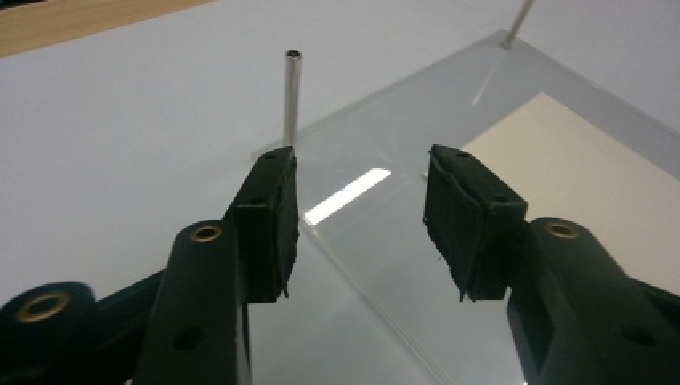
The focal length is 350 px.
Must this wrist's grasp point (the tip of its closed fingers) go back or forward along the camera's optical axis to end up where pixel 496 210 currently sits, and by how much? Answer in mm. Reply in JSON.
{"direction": "back", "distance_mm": 31}

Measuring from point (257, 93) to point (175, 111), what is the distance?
50 millimetres

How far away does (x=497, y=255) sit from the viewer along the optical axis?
3.19 inches

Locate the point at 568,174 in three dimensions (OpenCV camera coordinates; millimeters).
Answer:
(138, -11, 209)

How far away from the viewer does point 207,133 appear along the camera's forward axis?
197mm

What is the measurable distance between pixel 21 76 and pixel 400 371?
265 millimetres

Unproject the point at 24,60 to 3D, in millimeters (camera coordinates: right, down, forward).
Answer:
(-196, -82, 215)

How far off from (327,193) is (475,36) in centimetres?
21.2

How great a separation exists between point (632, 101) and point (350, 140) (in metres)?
0.23

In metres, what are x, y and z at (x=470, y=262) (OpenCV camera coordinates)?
(0.031, 0.017, 0.083)

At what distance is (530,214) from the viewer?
0.19m

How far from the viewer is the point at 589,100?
0.26 m

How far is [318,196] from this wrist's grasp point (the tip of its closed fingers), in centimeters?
7.4

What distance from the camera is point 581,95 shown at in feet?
0.85

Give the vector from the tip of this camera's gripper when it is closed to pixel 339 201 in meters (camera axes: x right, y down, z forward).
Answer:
(-0.005, 0.009, 0.072)

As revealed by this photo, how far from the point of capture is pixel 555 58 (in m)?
0.29

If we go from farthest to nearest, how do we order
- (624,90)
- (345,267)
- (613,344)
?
(624,90), (345,267), (613,344)

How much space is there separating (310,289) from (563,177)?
0.541 ft

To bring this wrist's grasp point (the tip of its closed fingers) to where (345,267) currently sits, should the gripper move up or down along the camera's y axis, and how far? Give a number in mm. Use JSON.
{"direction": "down", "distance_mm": 38}

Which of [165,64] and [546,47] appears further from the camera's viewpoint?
[546,47]

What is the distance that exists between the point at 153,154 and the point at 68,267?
0.07 metres

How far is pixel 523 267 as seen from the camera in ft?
0.25

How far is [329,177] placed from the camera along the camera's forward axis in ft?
0.61

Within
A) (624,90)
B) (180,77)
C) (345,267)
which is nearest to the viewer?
(345,267)

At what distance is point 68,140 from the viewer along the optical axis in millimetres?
183

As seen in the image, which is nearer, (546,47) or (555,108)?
(555,108)

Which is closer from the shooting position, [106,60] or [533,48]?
[106,60]
